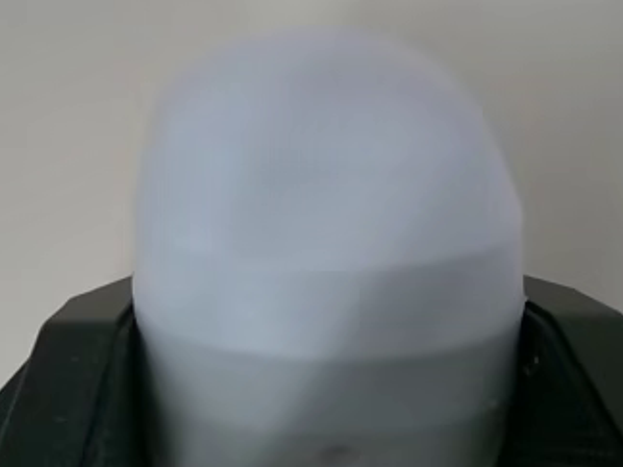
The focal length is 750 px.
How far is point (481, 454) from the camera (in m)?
0.077
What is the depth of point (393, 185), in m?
0.071
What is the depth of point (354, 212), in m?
0.070
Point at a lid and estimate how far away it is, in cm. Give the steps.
Position in the image: (322, 220)
Edges: (133, 299), (523, 299)
Apparent span = 523 - 133 = 390 px
True span ≈ 3.9 cm
Depth = focal length * true span / apparent span = 750 * 3.9 / 390 = 7.5 cm
